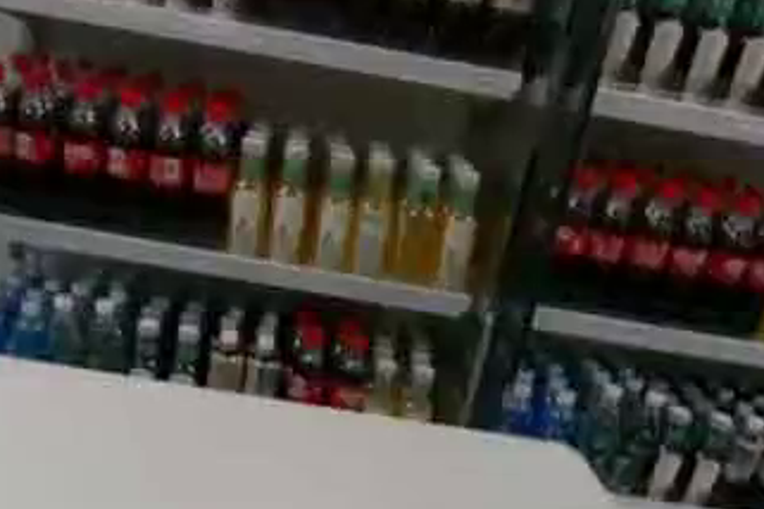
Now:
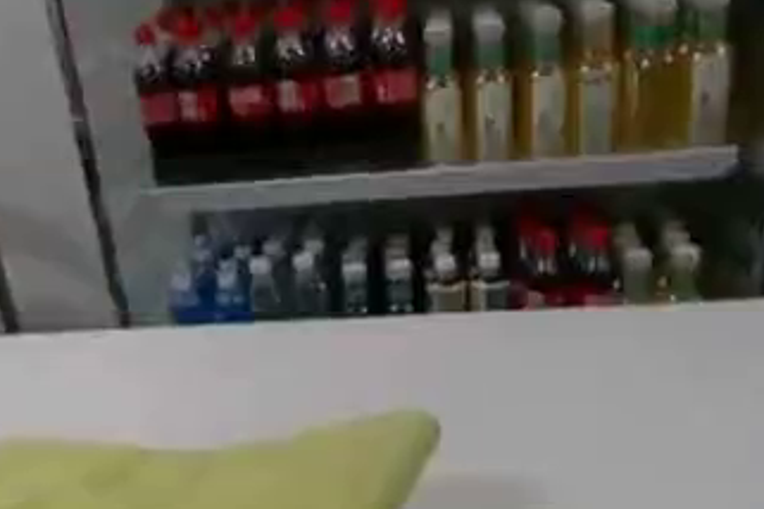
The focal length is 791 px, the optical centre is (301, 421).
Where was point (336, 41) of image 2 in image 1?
[167, 126]
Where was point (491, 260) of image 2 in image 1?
[268, 342]
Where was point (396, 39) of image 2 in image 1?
[218, 139]
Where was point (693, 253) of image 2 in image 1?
[429, 373]
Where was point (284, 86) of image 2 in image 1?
[114, 152]
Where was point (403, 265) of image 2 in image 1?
[193, 330]
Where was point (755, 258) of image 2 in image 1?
[470, 387]
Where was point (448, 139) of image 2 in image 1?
[247, 233]
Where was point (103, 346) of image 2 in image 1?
out of view
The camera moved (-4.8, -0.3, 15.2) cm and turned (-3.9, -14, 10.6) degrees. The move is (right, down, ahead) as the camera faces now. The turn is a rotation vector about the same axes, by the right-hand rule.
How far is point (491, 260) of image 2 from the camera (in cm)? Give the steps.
In image 1: (268, 342)
Lens distortion: small
Without the rotation = (268, 342) rotated by (3.9, 14, -10.6) degrees = (443, 275)
Parallax in x = 443 - 491 = -48 px
Pixels from centre = 443 - 301 = 142 px
Depth = (focal length * move right - pixels from centre * move ahead) / parallax = (791 * (-4.8) - 142 * 15.2) / (-48) = (-3796.8 - 2158.4) / (-48) = -5955.2 / (-48) = 124.1 cm
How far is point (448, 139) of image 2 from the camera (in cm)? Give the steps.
In image 1: (247, 233)
Lens distortion: small
Without the rotation = (247, 233) rotated by (3.9, 14, -10.6) degrees = (402, 169)
Parallax in x = 402 - 448 = -46 px
Pixels from centre = 402 - 301 = 101 px
Depth = (focal length * move right - pixels from centre * move ahead) / parallax = (791 * (-4.8) - 101 * 15.2) / (-46) = (-3796.8 - 1535.2) / (-46) = -5332 / (-46) = 115.9 cm
